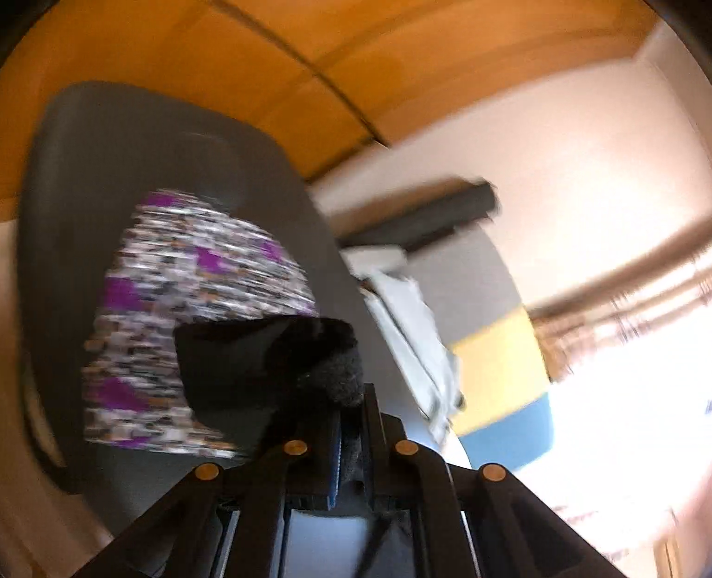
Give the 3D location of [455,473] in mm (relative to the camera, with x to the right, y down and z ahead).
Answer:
(28, 50, 63)

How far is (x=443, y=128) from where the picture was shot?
4.008 feet

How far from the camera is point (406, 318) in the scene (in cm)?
88.0

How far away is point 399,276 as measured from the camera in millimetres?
961

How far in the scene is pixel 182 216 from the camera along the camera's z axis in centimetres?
21.7

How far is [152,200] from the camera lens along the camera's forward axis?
8.07 inches

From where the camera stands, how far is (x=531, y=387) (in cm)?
100.6

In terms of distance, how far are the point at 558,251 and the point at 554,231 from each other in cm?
9.6

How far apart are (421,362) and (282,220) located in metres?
0.607

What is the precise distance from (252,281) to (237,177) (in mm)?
255

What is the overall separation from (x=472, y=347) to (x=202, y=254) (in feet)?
3.420

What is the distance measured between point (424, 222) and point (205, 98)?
3.005 feet

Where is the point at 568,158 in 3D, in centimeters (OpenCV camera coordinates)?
(104.0, -67.3, 100.7)

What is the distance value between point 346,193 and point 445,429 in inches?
47.46

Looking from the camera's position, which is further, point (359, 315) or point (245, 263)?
point (359, 315)

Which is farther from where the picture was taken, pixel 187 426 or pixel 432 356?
pixel 432 356

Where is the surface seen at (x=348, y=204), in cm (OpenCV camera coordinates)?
(-4.0, -43.8, 143.7)

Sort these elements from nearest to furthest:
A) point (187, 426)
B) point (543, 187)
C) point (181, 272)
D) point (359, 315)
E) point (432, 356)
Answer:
point (187, 426) → point (181, 272) → point (359, 315) → point (432, 356) → point (543, 187)

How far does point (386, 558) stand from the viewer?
261mm

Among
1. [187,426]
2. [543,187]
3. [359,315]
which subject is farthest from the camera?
[543,187]

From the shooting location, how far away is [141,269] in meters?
0.177

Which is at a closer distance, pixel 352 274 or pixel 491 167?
pixel 352 274

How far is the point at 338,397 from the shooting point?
0.095m
